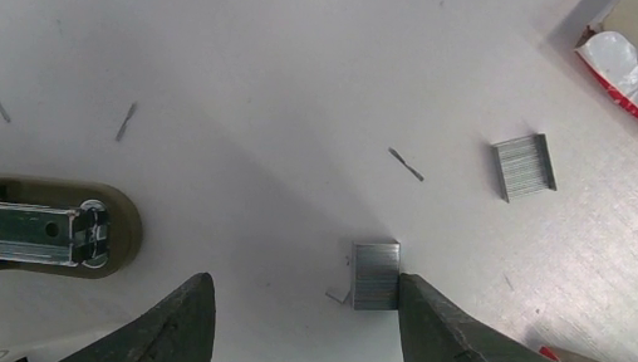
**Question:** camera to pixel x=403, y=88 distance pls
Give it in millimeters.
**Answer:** Around 148 millimeters

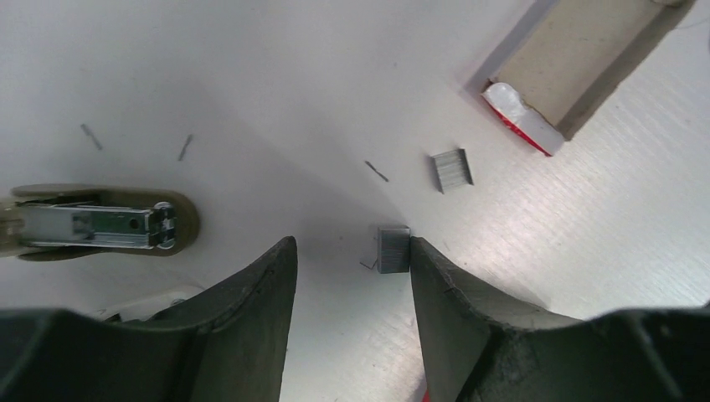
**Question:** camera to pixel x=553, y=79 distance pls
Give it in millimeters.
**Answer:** Around 140 millimeters

